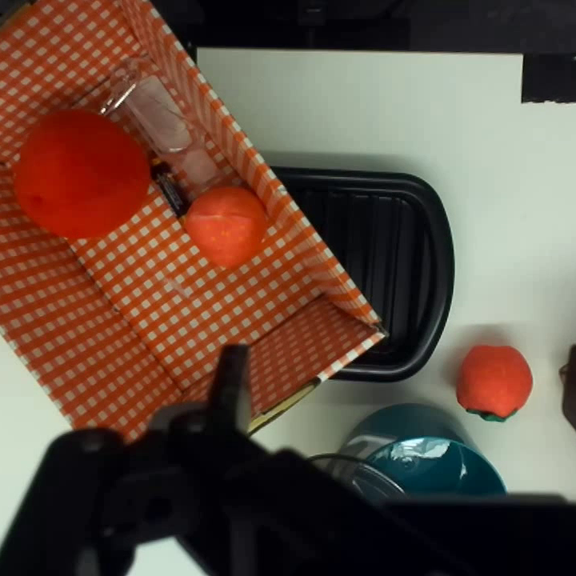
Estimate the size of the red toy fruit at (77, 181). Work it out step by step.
Real size ≈ 7.6 cm
Opposite edges: (48, 229), (113, 124)
Size in pixels = √((113 - 48)² + (229 - 124)²) = 123 px
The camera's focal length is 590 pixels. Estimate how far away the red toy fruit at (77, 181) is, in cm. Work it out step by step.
Depth = focal length · real size / size in pixels = 590 · 7.6 / 123 = 36.5 cm
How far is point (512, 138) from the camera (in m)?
0.434
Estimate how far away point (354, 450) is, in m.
0.390
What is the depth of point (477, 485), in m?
0.436
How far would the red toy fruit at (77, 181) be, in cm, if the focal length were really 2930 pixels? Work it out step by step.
Depth = focal length · real size / size in pixels = 2930 · 7.6 / 123 = 181.0 cm
